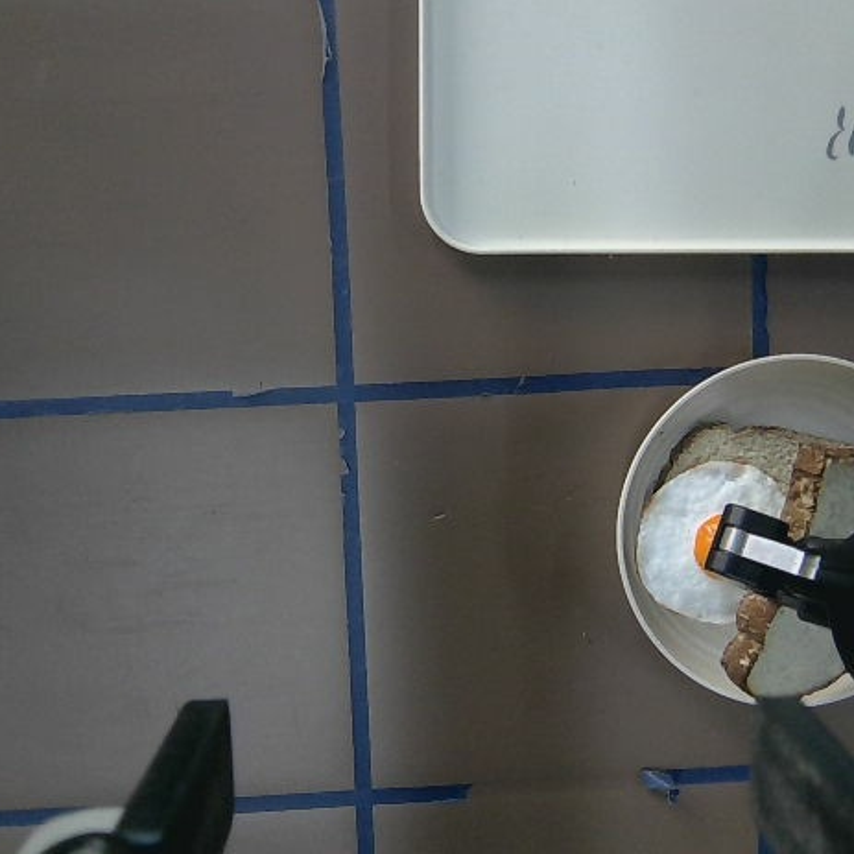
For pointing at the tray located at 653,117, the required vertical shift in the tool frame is up.
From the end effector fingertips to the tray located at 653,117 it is 41 centimeters.
